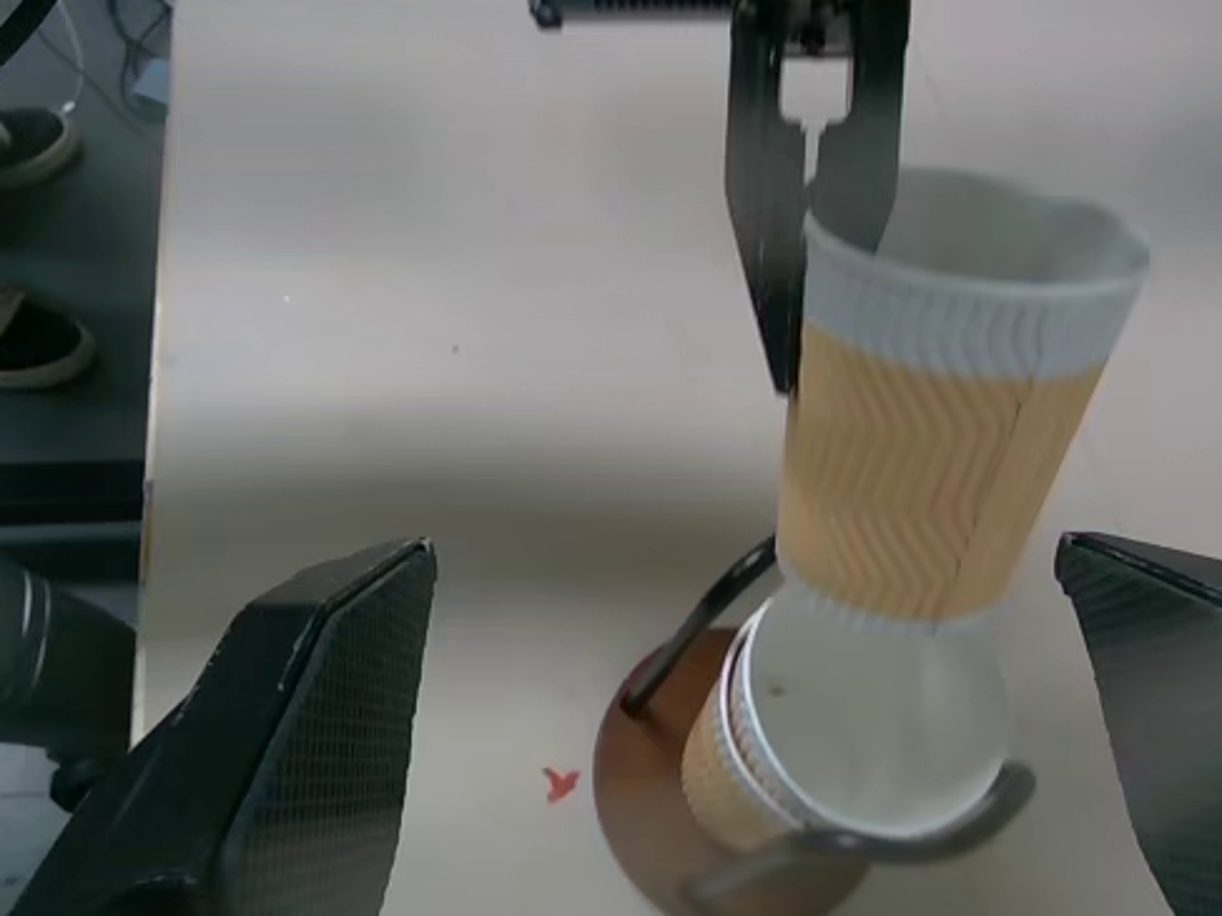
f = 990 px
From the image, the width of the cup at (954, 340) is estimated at 2.1in.
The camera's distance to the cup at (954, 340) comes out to 6.6in.
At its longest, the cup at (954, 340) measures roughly 3.7in.
